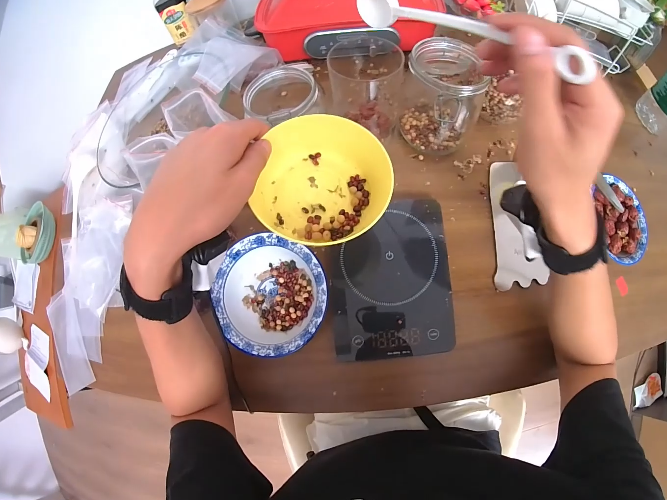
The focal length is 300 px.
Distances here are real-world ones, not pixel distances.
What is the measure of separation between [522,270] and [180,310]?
15.69 inches

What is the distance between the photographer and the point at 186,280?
20.8 centimetres

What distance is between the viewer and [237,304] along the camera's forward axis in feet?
1.188

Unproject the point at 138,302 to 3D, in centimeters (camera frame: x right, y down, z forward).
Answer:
(-13.9, 3.4, 17.9)

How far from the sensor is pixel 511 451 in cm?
45.1

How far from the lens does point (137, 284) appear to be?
0.172 meters

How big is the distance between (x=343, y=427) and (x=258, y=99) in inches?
22.60

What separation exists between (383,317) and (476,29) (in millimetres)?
303

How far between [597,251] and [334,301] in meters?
0.283

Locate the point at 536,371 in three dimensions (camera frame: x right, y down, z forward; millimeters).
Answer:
(277, 165, 321)

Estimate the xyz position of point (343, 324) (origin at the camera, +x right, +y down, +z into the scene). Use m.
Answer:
(0.011, 0.088, 0.347)

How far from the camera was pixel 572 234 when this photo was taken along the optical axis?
0.520 ft

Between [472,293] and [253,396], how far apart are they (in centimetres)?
32.3

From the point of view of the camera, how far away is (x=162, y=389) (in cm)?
25.0

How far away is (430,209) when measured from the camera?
36.8cm

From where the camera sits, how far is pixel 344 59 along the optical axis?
0.463 m

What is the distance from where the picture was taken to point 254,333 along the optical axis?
1.138ft
